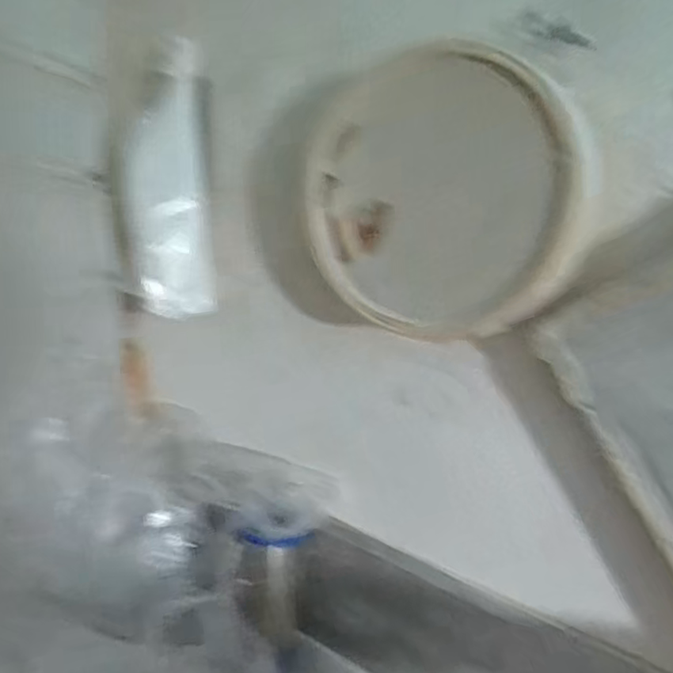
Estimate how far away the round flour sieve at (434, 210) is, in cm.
63.1
